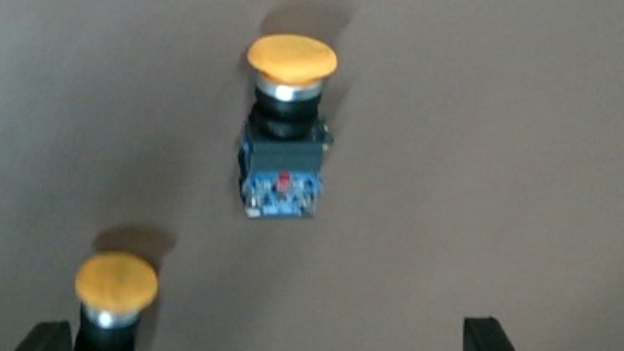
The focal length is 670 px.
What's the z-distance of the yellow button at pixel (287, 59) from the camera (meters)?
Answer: around 0.281m
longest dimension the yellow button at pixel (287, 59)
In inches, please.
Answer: around 1.5in
